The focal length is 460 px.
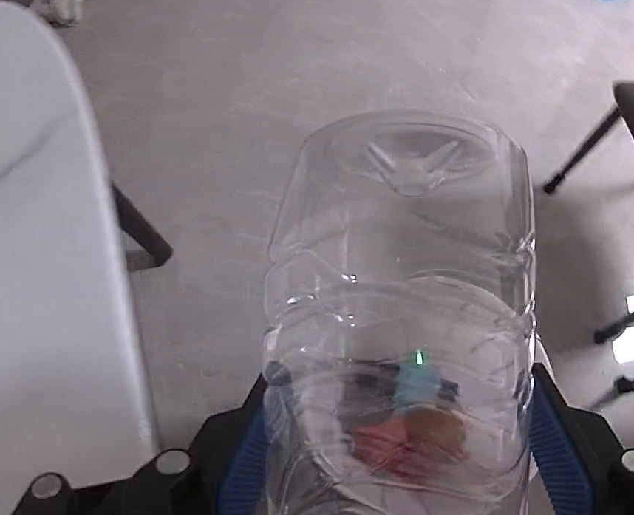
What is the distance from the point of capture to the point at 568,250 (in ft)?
3.39

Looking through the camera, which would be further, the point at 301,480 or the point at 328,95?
the point at 328,95

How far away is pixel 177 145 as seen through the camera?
1196mm

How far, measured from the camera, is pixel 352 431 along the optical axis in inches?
3.78

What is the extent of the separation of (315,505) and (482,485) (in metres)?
0.04

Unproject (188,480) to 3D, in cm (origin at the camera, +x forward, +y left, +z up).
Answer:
(7.7, 2.6, -4.1)

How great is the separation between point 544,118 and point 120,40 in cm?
146.1

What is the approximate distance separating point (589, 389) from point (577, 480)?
3.416 feet

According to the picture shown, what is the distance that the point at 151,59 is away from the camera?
1348mm

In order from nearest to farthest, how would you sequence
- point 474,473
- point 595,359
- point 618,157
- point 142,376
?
point 474,473 → point 142,376 → point 595,359 → point 618,157

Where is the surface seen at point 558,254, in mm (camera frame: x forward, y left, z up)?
(1029, -603, 10)

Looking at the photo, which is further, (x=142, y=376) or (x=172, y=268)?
(x=172, y=268)

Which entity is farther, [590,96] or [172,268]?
[590,96]

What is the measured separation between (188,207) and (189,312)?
0.27 meters

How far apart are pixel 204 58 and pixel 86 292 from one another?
4.254 feet

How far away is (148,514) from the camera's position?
0.213 ft

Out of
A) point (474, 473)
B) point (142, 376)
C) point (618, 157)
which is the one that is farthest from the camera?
point (618, 157)

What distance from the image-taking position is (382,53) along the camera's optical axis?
1.31 meters

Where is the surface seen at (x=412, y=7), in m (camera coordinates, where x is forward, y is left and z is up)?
(1.416, -0.303, 0.887)

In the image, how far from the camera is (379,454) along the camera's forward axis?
0.301ft

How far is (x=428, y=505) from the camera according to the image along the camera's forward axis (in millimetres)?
85

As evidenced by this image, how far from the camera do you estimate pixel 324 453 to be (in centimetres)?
9.5

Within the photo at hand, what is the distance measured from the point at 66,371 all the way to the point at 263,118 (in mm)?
1096
